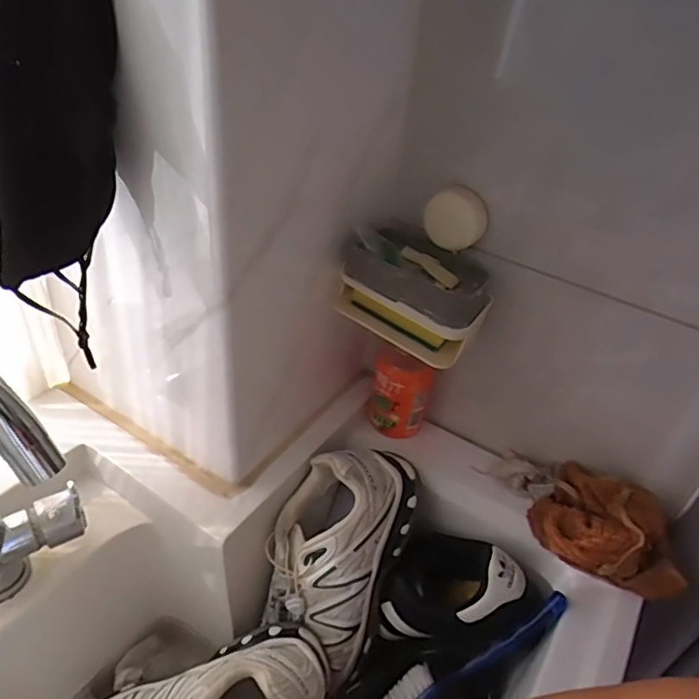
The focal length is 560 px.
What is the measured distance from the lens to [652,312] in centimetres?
47.1

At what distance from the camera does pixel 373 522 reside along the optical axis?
537 millimetres

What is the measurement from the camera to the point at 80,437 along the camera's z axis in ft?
1.900

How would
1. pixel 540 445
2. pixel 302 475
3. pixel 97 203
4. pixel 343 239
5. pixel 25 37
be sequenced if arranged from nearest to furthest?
pixel 25 37 → pixel 97 203 → pixel 343 239 → pixel 302 475 → pixel 540 445

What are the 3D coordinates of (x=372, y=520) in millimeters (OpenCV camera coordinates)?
(22, 164, 536)

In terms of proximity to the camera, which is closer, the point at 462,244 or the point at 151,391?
the point at 462,244

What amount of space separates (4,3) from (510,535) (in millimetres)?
592

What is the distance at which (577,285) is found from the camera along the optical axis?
19.51 inches

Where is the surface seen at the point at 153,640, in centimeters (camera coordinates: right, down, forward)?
(-20.8, 30.9, 59.4)

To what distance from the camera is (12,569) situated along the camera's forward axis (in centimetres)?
47.4

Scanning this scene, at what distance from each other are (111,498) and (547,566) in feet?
1.454

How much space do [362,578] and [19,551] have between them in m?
0.304

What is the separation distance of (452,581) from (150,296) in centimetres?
44.0

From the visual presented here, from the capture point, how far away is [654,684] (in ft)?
1.105

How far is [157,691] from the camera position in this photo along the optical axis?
504 mm

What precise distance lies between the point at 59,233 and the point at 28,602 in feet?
1.077

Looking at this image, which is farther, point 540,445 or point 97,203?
point 540,445

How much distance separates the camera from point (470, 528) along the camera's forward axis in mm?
593

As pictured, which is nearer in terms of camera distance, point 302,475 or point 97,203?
point 97,203

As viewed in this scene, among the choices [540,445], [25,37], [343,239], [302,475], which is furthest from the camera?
[540,445]

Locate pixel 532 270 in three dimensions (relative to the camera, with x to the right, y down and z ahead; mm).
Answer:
(168, -73, 516)

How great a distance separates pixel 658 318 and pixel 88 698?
0.630m

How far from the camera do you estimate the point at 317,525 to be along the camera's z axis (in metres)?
0.595
